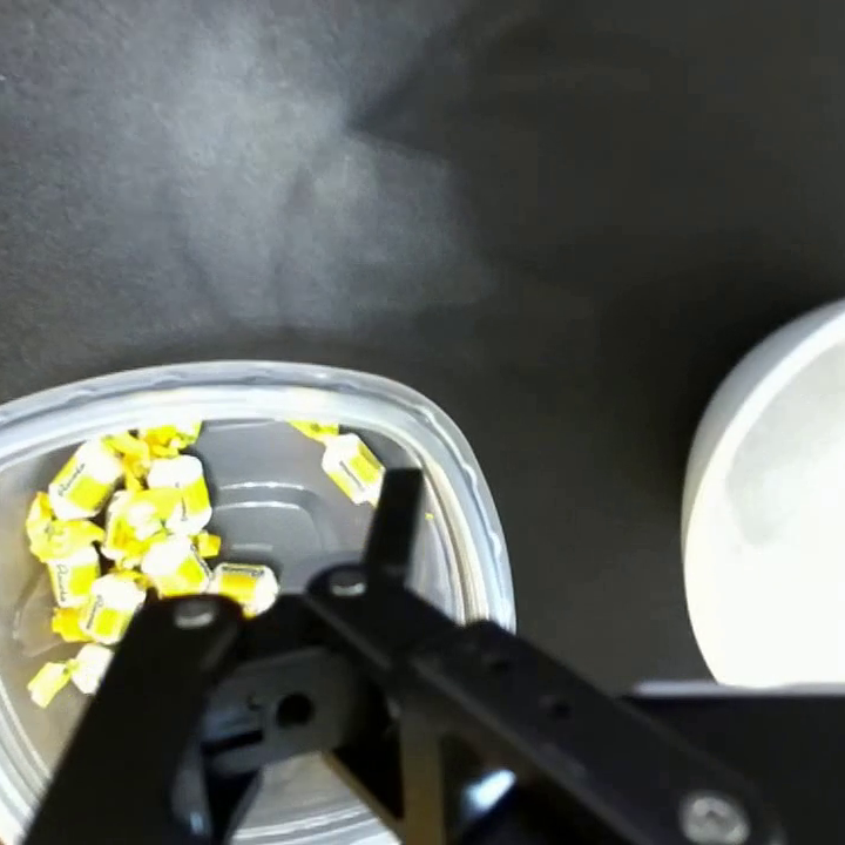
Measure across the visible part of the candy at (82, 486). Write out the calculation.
Real size ≈ 3.0 cm
Edge pixels: (59, 518), (111, 449)
Size in pixels = √((111 − 59)² + (518 − 449)²) = 86 px
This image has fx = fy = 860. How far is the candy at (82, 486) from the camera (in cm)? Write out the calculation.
Distance from the camera = focal length × real size ÷ size in pixels = 860 × 3.0 ÷ 86 = 30.0 cm
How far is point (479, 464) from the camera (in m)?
0.328
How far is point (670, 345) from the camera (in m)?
0.321
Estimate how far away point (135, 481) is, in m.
0.299
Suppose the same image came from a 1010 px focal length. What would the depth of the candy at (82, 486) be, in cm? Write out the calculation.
Distance from the camera = focal length × real size ÷ size in pixels = 1010 × 3.0 ÷ 86 = 35.2 cm
